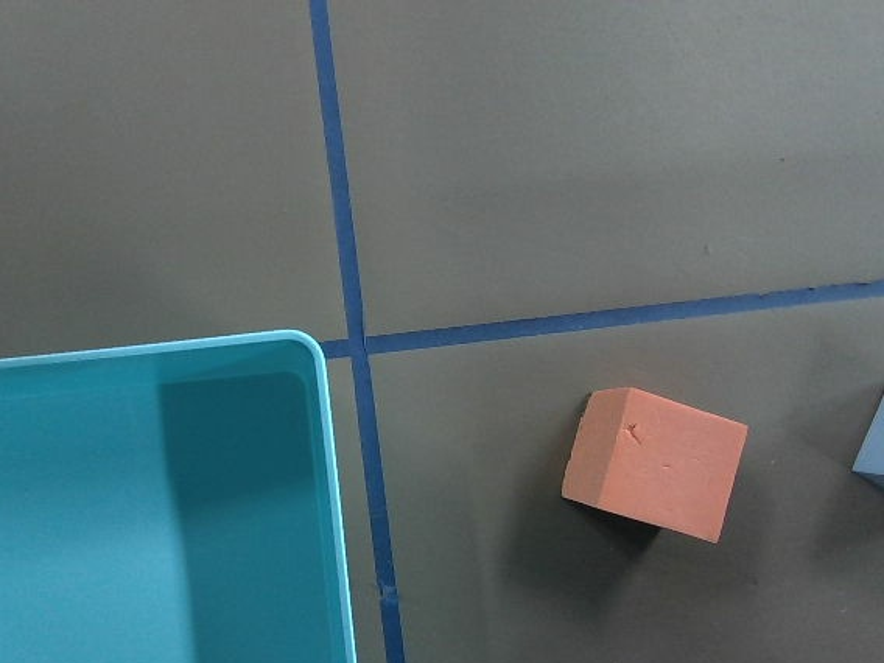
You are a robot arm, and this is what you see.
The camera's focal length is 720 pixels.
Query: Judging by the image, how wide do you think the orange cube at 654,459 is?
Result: ~8.0 centimetres.
